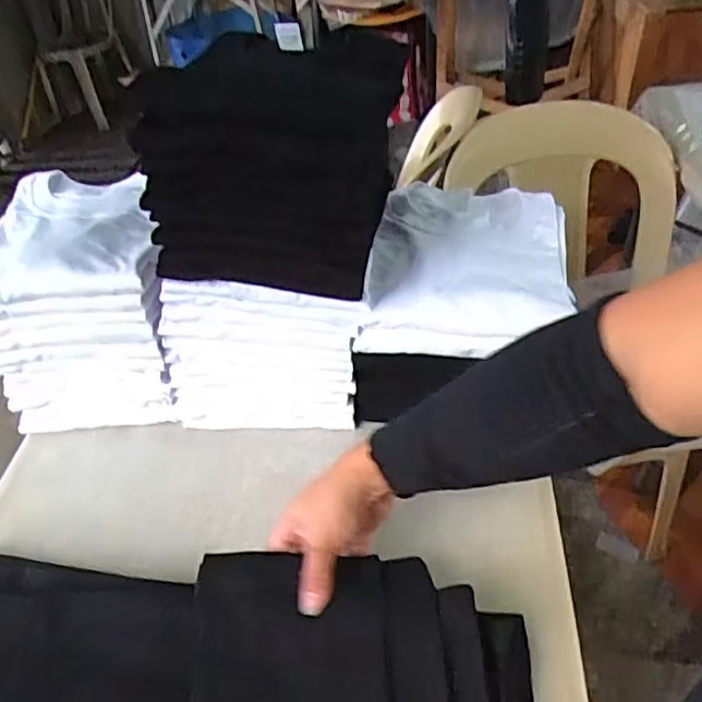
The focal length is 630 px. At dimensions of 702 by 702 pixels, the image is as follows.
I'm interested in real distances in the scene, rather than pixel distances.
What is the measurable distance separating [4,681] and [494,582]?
0.424 metres

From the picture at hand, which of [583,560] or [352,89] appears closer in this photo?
[352,89]

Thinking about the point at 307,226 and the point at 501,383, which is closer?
the point at 501,383

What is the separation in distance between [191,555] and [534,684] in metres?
0.343

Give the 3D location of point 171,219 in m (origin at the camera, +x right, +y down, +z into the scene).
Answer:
(-0.163, -0.120, 0.574)

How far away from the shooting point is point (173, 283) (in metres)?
0.618

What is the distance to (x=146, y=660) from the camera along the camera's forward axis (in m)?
0.513

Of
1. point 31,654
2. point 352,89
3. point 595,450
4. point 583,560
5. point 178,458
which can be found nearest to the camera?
point 595,450

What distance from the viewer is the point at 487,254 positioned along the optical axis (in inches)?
28.43

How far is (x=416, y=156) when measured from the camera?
1.720 metres

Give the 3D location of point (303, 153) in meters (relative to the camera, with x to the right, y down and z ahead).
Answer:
(-0.042, -0.173, 0.553)

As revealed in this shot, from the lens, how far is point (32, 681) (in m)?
0.514

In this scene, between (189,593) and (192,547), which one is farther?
(192,547)

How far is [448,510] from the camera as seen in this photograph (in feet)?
1.999

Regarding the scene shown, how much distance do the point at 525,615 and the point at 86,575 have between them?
1.301 feet

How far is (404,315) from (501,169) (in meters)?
0.791

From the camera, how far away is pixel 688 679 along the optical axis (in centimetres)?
121.7

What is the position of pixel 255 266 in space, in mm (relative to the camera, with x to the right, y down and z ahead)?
(-91, -80, 599)

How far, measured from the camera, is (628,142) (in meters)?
1.241

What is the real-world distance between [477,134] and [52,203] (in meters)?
0.782

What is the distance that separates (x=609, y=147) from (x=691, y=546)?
0.911 metres

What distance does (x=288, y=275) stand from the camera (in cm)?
60.5

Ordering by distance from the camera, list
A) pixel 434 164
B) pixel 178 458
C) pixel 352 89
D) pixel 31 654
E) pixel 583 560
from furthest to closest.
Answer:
pixel 583 560 > pixel 434 164 > pixel 178 458 > pixel 352 89 > pixel 31 654
